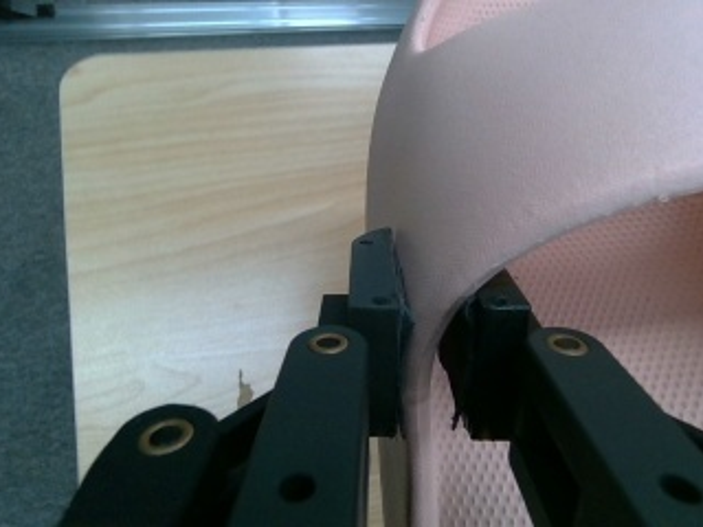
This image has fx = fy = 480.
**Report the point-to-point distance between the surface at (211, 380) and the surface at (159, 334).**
Close to 0.035 m.

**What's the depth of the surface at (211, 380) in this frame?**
It's roughly 0.234 m from the lens.

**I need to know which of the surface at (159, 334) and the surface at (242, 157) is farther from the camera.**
Probably the surface at (242, 157).

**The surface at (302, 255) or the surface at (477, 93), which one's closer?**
The surface at (477, 93) is closer to the camera.

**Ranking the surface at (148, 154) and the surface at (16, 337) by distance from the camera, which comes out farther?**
The surface at (16, 337).

